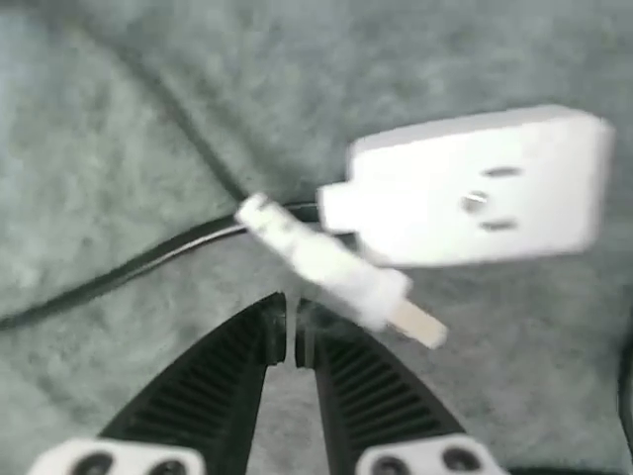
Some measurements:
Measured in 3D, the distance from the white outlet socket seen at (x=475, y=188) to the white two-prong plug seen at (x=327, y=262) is 39 mm.
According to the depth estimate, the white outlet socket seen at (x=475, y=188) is 106 mm from the camera.
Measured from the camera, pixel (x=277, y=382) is 143 mm away.
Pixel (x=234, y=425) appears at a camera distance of 85 mm.
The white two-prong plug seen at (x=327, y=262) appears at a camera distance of 106 mm.
